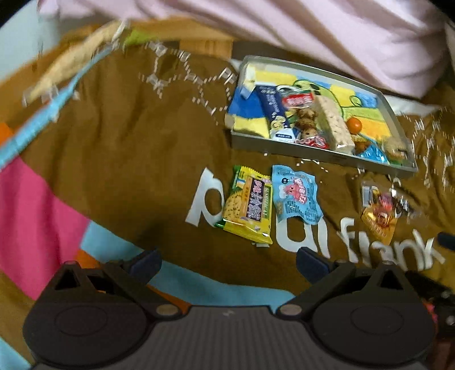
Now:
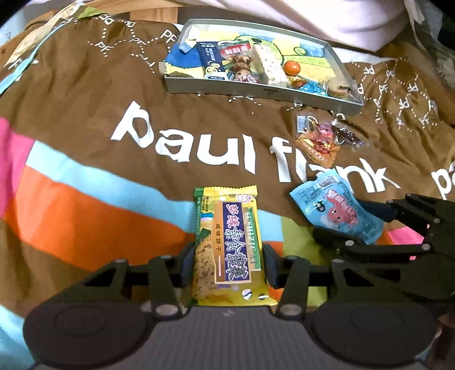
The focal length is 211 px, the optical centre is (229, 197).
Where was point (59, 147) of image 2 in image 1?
[123, 228]
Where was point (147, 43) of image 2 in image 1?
[205, 82]
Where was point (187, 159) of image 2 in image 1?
[267, 245]
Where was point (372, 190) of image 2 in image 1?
[422, 267]
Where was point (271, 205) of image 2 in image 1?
hidden
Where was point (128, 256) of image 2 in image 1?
hidden
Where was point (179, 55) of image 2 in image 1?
[241, 103]
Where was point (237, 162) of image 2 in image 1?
[314, 249]
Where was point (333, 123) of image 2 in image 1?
[393, 193]
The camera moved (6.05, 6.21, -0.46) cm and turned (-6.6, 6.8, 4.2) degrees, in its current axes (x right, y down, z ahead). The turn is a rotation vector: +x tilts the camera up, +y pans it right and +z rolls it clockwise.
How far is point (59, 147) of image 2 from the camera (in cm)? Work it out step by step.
In image 1: (123, 228)
Lens distortion: too large to triangulate
Estimated depth ≈ 14.7 cm
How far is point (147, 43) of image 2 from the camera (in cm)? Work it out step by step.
In image 1: (205, 82)
Lens distortion: too large to triangulate
Estimated depth ≈ 30.1 cm
